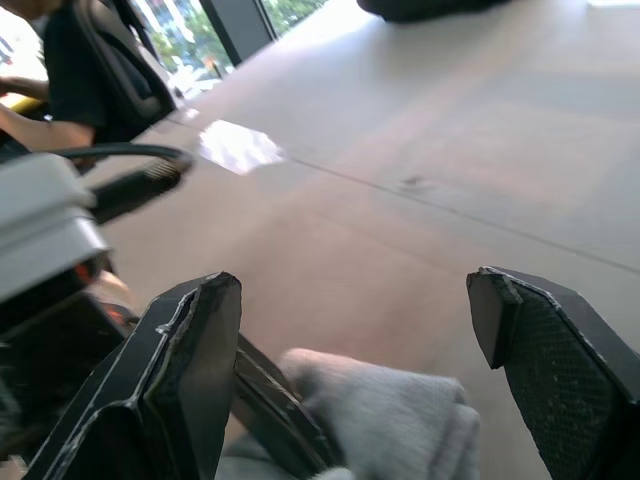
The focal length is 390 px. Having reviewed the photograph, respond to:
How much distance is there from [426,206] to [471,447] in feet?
0.464

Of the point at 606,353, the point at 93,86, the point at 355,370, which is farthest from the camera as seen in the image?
the point at 93,86

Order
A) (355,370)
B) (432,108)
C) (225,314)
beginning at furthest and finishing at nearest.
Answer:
(432,108) → (355,370) → (225,314)

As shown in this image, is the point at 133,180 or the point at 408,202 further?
the point at 408,202

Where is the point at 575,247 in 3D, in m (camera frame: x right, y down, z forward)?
(0.113, 0.004, 0.171)

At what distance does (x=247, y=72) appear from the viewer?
0.580 metres

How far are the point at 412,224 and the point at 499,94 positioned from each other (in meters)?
0.130

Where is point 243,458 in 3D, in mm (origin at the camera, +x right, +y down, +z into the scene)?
(-26, 76, 134)

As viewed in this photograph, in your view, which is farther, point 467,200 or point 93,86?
point 93,86

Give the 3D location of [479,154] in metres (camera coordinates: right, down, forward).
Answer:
(0.098, -0.051, 0.240)

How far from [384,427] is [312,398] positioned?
0.028m

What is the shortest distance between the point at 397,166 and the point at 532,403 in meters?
0.205

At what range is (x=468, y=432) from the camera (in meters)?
0.114

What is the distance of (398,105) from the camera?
0.322m

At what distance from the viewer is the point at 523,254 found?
0.179m

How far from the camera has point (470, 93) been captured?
28.9 cm

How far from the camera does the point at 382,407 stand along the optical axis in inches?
4.79

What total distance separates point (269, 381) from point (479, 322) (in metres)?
0.071

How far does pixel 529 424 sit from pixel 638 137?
191 mm

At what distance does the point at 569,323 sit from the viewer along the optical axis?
67 mm

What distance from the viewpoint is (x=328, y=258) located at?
0.760ft

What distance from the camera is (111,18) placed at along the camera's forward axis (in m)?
0.899

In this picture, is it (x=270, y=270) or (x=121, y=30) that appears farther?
(x=121, y=30)
